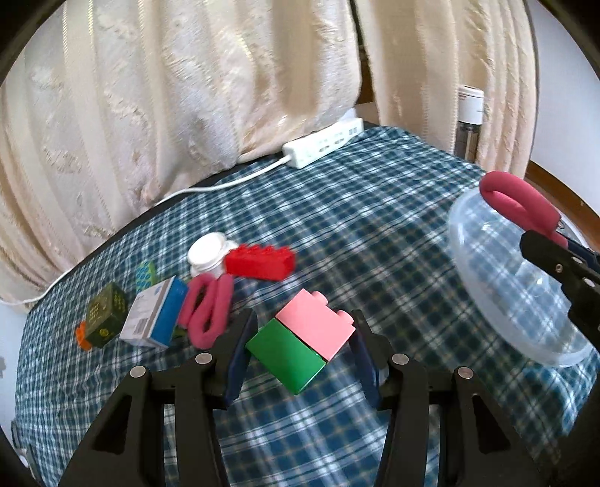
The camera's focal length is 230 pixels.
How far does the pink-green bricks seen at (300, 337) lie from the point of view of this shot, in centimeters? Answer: 9.4 cm.
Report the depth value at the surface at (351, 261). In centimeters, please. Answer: 21.8 cm.
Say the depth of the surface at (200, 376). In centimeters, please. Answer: 6.5 cm.
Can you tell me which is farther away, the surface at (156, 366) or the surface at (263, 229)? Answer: The surface at (263, 229).
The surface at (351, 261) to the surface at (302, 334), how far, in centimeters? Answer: 13.5 cm.
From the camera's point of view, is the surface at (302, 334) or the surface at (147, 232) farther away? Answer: The surface at (147, 232).
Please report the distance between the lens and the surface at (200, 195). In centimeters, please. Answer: 39.3 cm.
